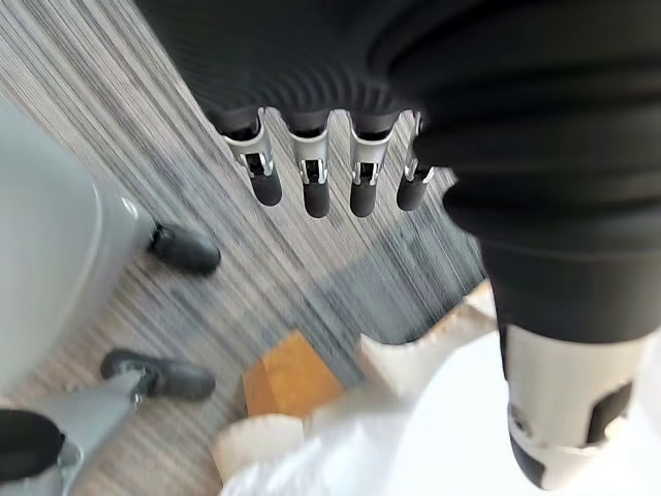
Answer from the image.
How much distance separates the camera from pixel x=111, y=340?
A) 98 cm
B) 53 cm
Answer: B)
Which is the closer of the two, pixel x=280, y=245 or pixel x=53, y=460?
A) pixel x=280, y=245
B) pixel x=53, y=460
Answer: B)
If I'm looking through this camera, how far away is pixel x=113, y=43?
A) 28 cm
B) 49 cm
Answer: B)
How far is pixel x=113, y=43 from pixel x=112, y=472?
A) 69 cm
B) 39 cm
Answer: A)
does pixel x=153, y=160 exceed 21 cm in distance from the camera
A) Yes
B) No
Answer: A)
Report the depth value at pixel x=112, y=472.
A) 180 cm
B) 55 cm
C) 99 cm
Answer: B)
Compute the norm of the vector from pixel x=280, y=245 to pixel x=53, y=460.
A) 68 cm
B) 41 cm
Answer: B)
How far into the scene is pixel x=399, y=287, counting from the camera?
A) 298 cm
B) 32 cm
C) 141 cm
D) 67 cm
Answer: D)
